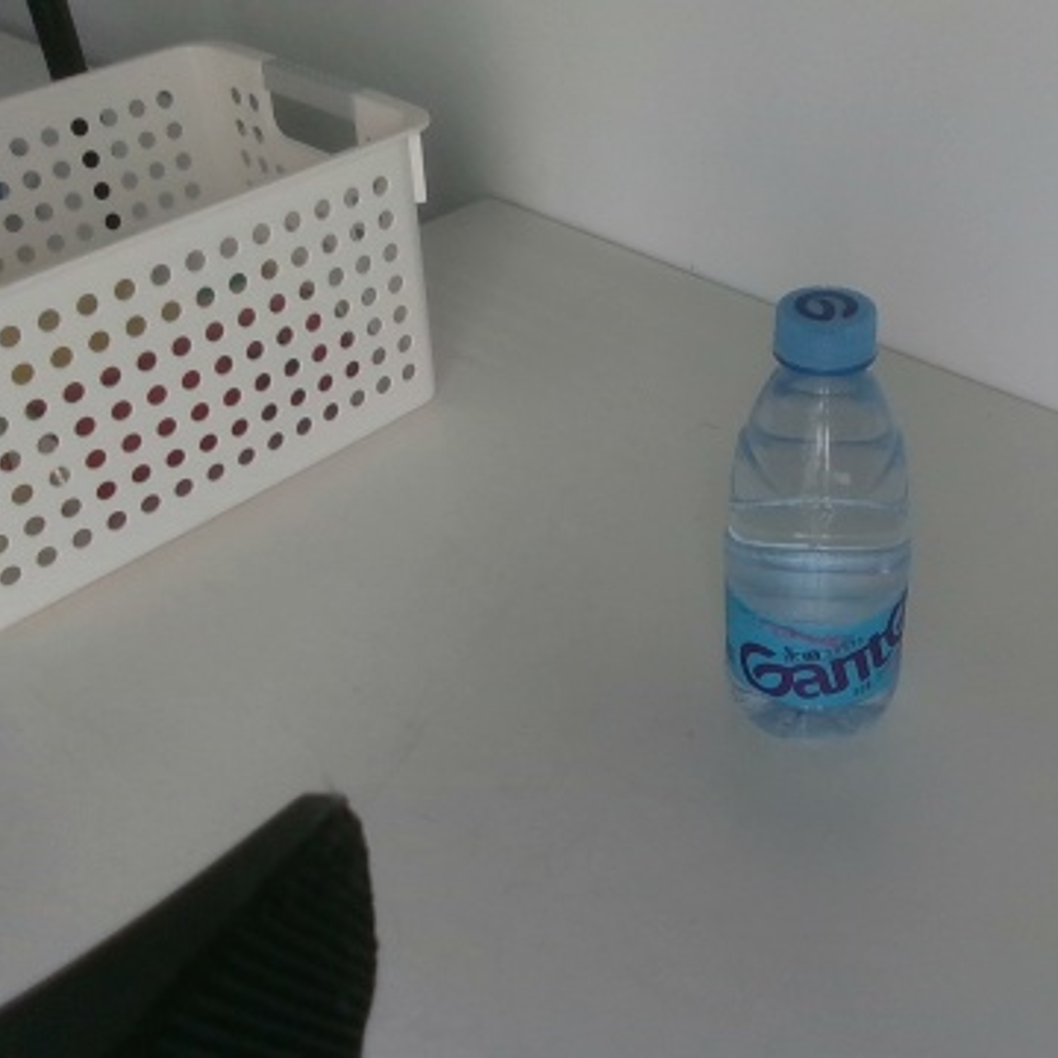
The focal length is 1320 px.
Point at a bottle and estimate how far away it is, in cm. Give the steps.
Location: (818, 548)
Endpoints: (730, 512), (909, 512)
Size in pixels = 909 - 730 = 179 px
Physical size ~ 6.0 cm
Distance from the camera = focal length * physical size / size in pixels = 1320 * 6.0 / 179 = 44.2 cm
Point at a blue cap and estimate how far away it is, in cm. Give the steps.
Location: (827, 312)
Endpoints: (777, 330), (874, 330)
Size in pixels = 874 - 777 = 97 px
Physical size ~ 3.0 cm
Distance from the camera = focal length * physical size / size in pixels = 1320 * 3.0 / 97 = 40.8 cm
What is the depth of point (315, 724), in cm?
49.7
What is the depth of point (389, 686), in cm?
51.3
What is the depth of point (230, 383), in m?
0.57
